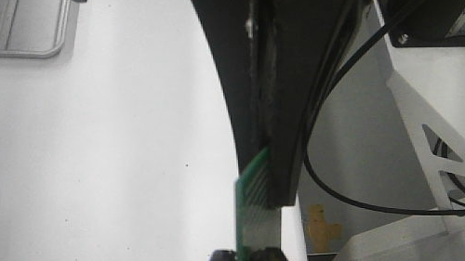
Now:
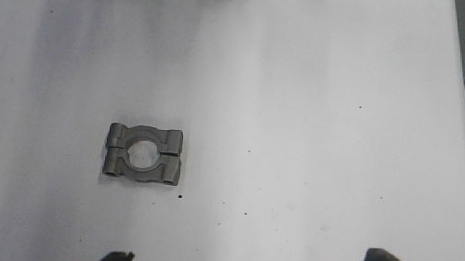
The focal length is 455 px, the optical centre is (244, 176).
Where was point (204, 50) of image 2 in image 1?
[20, 119]
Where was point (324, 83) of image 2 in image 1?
[149, 144]
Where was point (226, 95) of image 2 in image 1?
[43, 163]
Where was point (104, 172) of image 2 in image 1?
out of view
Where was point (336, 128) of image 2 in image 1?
[161, 189]
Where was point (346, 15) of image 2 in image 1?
[172, 78]
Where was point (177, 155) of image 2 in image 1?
out of view
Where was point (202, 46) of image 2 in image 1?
[18, 116]
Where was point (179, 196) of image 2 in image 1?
out of view
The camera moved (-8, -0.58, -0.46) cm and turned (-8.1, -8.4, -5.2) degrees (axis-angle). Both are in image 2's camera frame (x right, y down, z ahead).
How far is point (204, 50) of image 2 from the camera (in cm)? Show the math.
Match in image 1: (20, 119)
Lens distortion: small
With the camera's turn undone = (20, 119) rotated by (8.1, 8.4, 5.2) degrees = (101, 41)
Shift in x = 101 - 204 = -103 px
Pixels from centre = 101 - 244 = -143 px
Depth = (focal length * move right - pixels from centre * move ahead) / shift = (455 * (-8) - (-143) * (-0.46)) / (-103) = (-3640 - 65.78) / (-103) = -3705.78 / (-103) = 36.0 cm
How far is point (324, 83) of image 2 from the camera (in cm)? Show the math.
Match in image 1: (149, 144)
Lens distortion: small
With the camera's turn undone = (149, 144) rotated by (8.1, 8.4, 5.2) degrees = (222, 74)
Shift in x = 222 - 324 = -102 px
Pixels from centre = 222 - 244 = -22 px
Depth = (focal length * move right - pixels from centre * move ahead) / shift = (455 * (-8) - (-22) * (-0.46)) / (-102) = (-3640 - 10.12) / (-102) = -3650.12 / (-102) = 35.8 cm
